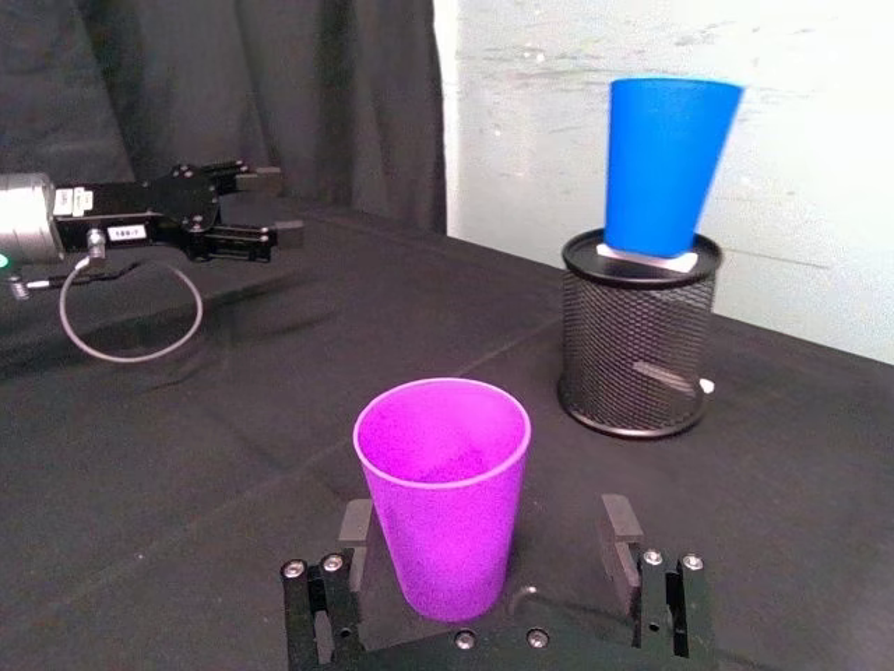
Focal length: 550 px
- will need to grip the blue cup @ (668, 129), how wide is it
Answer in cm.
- about 4.9 cm
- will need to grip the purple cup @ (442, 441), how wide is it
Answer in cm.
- about 5.3 cm
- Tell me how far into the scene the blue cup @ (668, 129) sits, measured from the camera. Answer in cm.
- about 25.3 cm
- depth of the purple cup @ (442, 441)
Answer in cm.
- about 23.2 cm
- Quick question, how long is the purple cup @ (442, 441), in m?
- about 0.091 m
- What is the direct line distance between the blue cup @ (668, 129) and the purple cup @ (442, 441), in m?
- about 0.176 m
